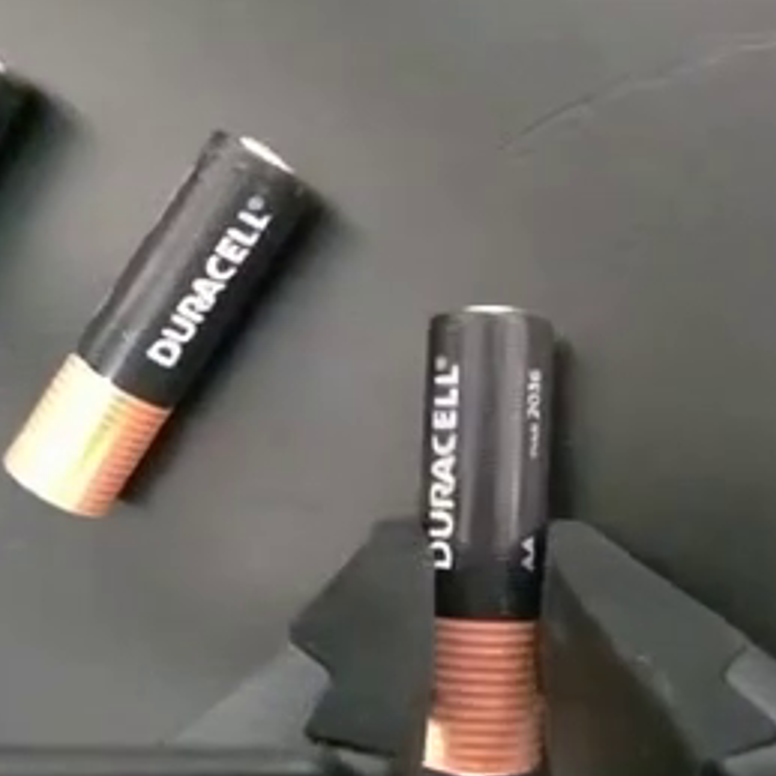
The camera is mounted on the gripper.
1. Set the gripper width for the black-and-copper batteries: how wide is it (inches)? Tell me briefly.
Looks like 0.5 inches.
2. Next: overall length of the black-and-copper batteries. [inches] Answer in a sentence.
It measures roughly 1.8 inches.
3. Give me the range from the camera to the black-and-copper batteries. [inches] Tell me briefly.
About 4.1 inches.
